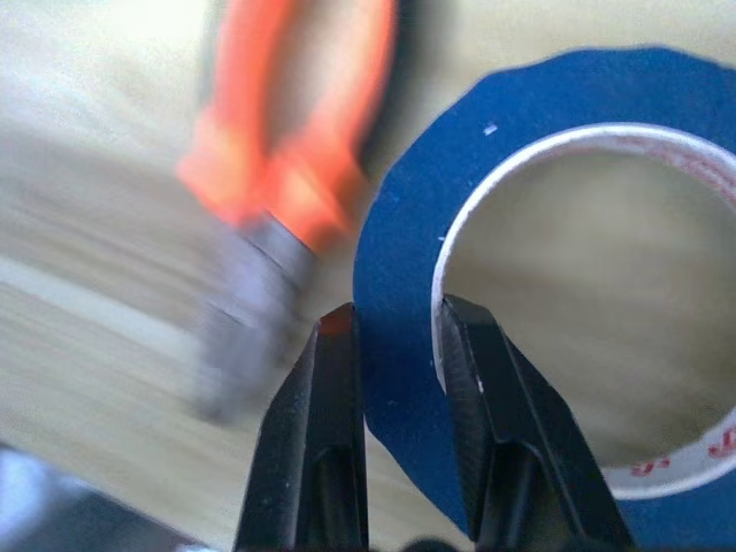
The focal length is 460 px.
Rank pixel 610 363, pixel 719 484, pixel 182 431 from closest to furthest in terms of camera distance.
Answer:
1. pixel 719 484
2. pixel 610 363
3. pixel 182 431

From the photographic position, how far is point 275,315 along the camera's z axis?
12.0 cm

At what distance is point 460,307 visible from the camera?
0.302 feet

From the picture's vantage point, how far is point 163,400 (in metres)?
0.15

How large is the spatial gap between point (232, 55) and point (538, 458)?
0.407 feet

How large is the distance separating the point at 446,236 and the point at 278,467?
0.06 metres

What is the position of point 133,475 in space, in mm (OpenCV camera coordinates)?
(-75, 66, 148)

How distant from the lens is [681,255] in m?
0.11

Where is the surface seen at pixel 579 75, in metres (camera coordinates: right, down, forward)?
(0.045, -0.041, 0.093)

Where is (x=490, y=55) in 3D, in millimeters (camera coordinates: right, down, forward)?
(35, -60, 122)

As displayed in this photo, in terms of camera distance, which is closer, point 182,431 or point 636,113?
point 636,113

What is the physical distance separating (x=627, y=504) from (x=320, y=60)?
135 millimetres

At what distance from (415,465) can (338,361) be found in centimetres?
3.5

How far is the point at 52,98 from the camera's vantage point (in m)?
0.16

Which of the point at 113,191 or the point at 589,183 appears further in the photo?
the point at 113,191

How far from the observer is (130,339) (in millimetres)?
150

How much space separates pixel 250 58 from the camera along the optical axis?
0.13 metres

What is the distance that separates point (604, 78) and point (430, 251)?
0.05 m

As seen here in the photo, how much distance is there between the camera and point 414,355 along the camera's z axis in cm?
9.7

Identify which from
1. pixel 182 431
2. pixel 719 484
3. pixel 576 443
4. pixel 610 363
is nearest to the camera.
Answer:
pixel 576 443

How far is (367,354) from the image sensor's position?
0.319 ft

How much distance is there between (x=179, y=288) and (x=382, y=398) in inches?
3.30
